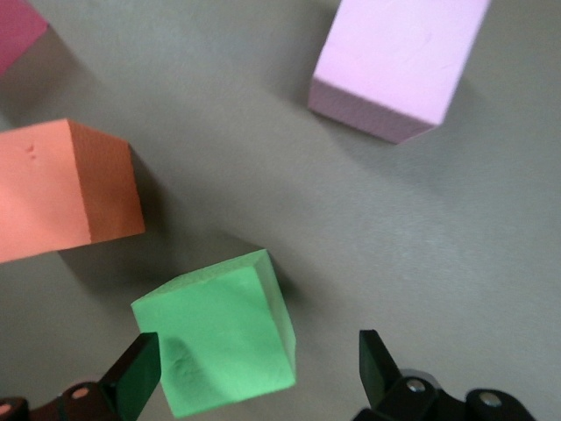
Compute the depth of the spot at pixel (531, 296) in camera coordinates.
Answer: Around 20.4 cm.
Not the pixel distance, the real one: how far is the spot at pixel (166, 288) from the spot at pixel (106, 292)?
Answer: Around 7.5 cm.
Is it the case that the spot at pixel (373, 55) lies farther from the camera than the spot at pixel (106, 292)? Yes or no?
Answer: No.
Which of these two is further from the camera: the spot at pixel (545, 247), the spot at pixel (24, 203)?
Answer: The spot at pixel (545, 247).
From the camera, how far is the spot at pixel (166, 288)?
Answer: Around 16.5 cm.
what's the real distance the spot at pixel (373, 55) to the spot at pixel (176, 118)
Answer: Around 12.3 cm.
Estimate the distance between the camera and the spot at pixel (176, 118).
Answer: Around 20.9 cm.
